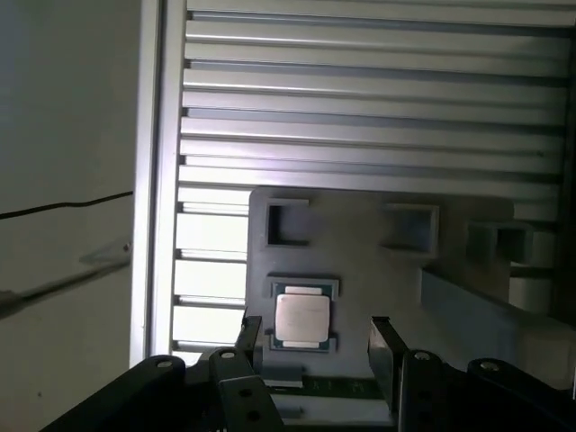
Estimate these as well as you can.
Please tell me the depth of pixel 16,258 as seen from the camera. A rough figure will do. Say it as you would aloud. one hundred fourteen centimetres
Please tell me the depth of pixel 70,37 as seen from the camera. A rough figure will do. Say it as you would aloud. one hundred ten centimetres
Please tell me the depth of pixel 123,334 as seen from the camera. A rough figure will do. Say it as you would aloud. one hundred fifteen centimetres
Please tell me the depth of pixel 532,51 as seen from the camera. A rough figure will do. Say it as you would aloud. twenty-nine centimetres
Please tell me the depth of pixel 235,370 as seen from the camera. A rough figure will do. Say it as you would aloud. ten centimetres
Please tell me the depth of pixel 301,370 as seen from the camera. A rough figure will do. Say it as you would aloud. twenty-nine centimetres
